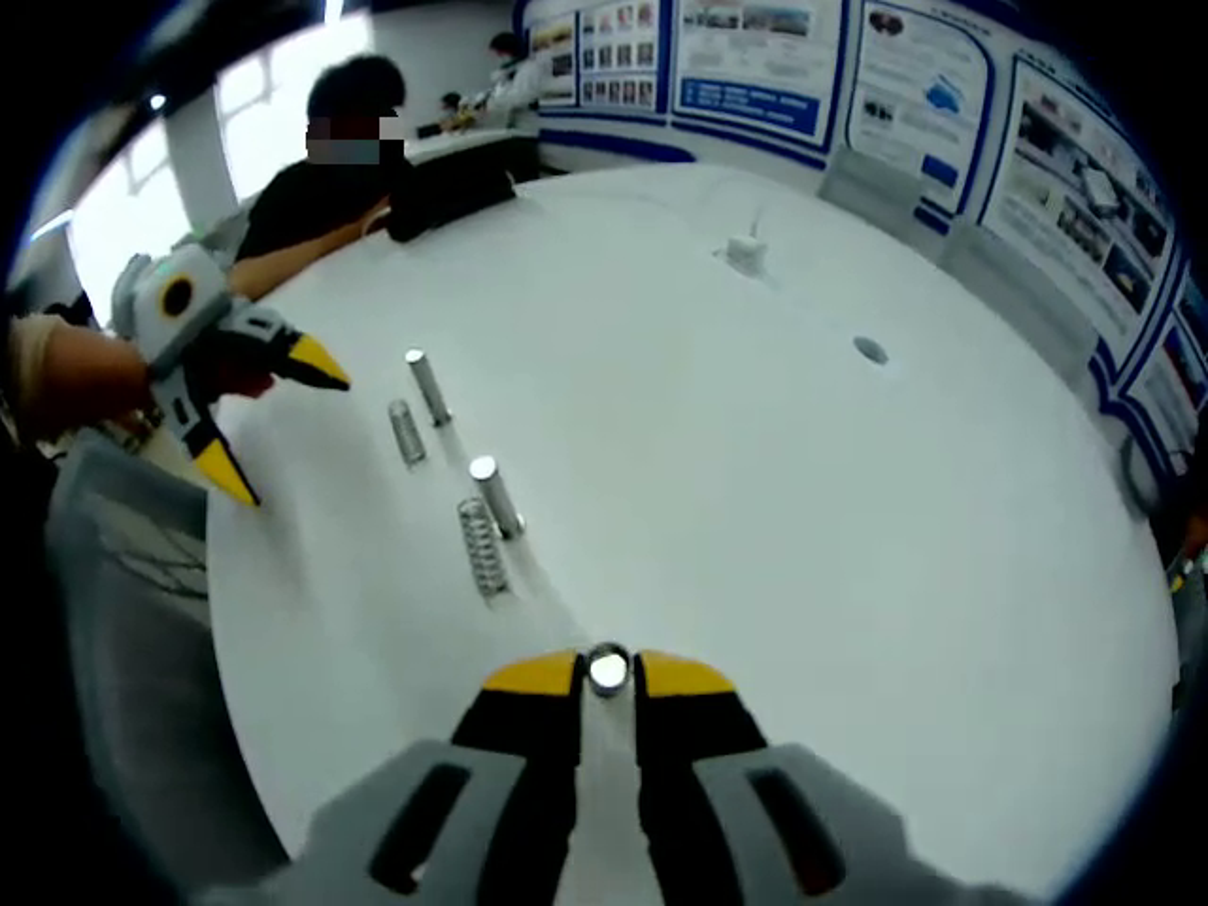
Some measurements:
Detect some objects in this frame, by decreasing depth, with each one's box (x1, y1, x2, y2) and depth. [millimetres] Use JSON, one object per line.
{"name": "gray plastic chair", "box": [817, 147, 923, 243], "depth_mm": 1092}
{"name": "metal coil spring", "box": [457, 498, 508, 596], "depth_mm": 191}

